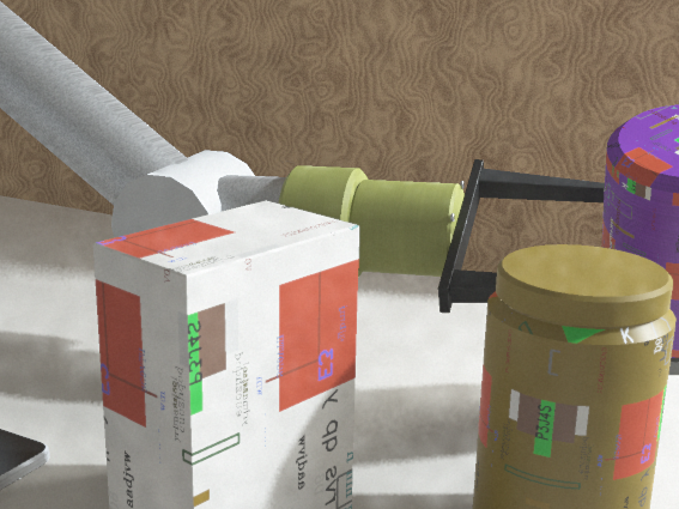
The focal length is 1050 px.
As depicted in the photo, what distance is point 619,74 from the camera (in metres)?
0.859

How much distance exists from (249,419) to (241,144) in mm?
630

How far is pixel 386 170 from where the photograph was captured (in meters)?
0.977

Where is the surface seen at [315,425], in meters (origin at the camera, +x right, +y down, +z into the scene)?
(-0.011, 0.078, 0.475)

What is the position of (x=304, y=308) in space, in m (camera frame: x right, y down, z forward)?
(-0.015, 0.023, 0.452)

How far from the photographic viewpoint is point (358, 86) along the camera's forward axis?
38.10 inches

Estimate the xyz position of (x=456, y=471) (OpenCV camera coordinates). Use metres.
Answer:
(0.066, 0.122, 0.587)

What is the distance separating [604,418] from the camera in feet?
1.501

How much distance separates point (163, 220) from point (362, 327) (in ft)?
0.673

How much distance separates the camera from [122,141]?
0.670 m

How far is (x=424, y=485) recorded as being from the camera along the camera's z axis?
1.873 feet

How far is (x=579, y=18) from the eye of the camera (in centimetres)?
86.2

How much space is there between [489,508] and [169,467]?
0.160m

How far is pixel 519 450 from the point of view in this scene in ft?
1.557

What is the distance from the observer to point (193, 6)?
102.5 centimetres
